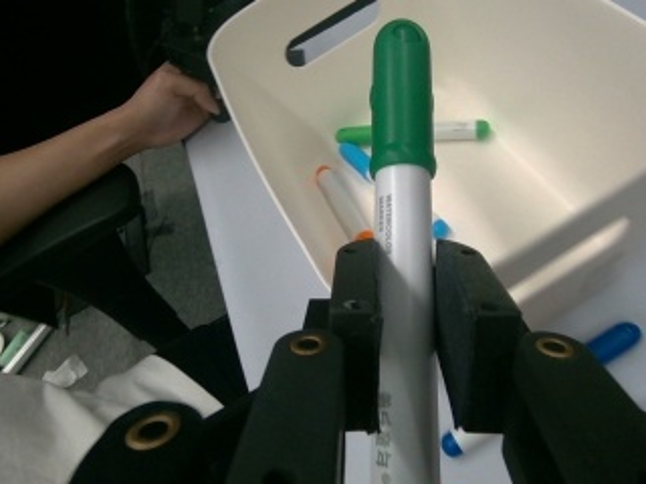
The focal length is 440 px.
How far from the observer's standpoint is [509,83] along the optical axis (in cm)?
31.5

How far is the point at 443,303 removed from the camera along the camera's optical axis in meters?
0.086

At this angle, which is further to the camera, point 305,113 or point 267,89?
point 305,113

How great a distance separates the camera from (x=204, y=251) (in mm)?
1373

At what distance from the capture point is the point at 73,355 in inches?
53.29

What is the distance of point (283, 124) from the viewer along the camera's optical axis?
37.0 cm

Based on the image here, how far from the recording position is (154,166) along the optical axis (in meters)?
1.677

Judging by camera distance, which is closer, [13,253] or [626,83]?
[626,83]

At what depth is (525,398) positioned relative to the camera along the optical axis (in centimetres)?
6.0

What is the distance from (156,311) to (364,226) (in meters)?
0.393

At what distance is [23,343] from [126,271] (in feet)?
3.739

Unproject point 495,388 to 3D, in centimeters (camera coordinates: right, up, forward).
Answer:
(2.8, -2.4, 7.0)

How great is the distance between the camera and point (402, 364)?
0.279ft

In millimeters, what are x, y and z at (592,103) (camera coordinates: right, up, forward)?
(159, 82, 244)

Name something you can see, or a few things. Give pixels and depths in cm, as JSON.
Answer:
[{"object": "green-capped marker", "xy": [400, 160], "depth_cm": 10.4}, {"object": "orange-tipped marker", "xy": [338, 198], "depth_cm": 35.6}]

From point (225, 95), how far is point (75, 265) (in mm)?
335

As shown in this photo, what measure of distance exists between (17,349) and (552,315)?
160.5 centimetres
